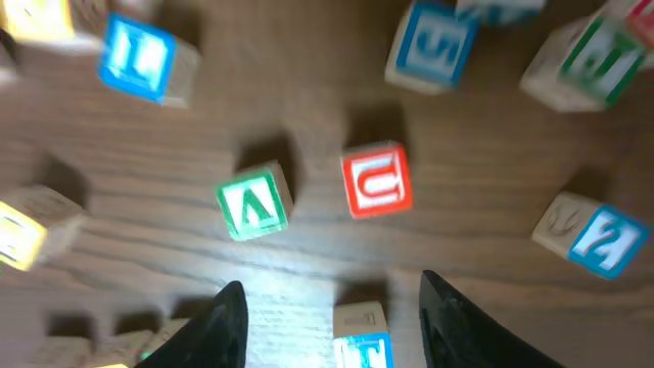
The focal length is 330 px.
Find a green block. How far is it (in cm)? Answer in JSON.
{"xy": [253, 202], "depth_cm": 16.2}
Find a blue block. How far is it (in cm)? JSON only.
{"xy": [363, 346], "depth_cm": 17.5}
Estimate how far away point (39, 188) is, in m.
0.188
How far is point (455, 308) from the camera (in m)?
0.072
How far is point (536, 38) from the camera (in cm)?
17.4
